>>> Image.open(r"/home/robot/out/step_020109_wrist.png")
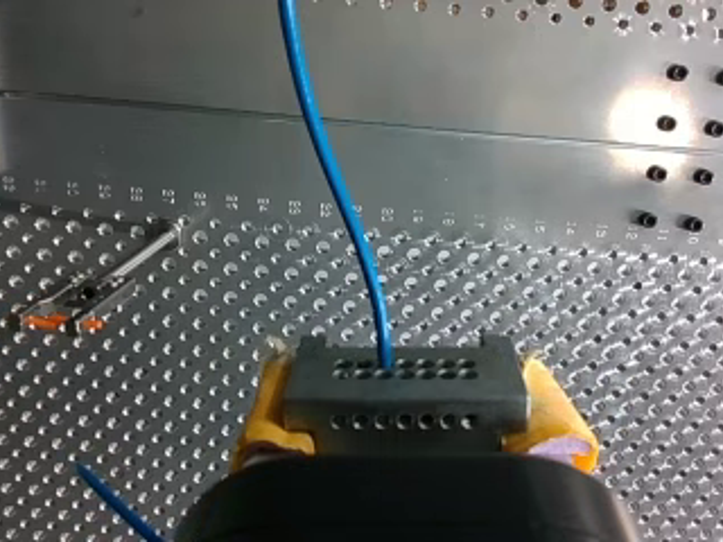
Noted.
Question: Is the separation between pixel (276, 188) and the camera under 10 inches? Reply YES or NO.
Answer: NO

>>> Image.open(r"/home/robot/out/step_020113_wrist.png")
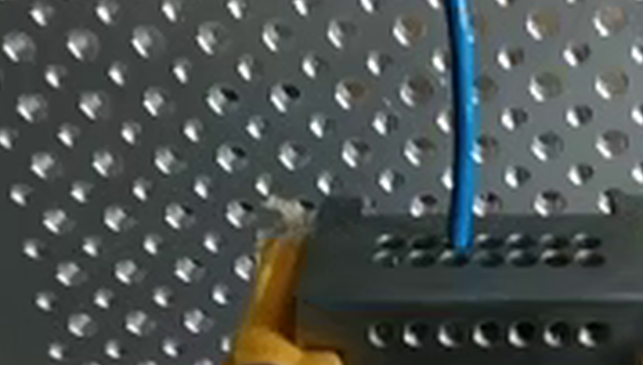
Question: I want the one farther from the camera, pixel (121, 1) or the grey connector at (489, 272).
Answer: Pixel (121, 1) is the more distant one.

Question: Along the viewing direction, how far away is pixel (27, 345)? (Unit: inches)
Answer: Around 15.6 inches.

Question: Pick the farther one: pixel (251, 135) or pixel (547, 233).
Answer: Looks like pixel (251, 135).

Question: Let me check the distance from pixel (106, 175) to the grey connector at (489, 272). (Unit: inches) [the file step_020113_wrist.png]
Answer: Just about 10.2 inches.

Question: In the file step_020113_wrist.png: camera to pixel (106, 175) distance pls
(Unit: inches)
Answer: It's 14.3 inches away.

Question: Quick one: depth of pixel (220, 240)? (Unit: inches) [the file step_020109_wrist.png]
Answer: 17.7 inches.

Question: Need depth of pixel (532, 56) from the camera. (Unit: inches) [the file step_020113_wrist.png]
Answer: It's about 12.6 inches away.

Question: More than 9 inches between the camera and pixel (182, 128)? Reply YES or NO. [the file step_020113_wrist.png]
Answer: YES

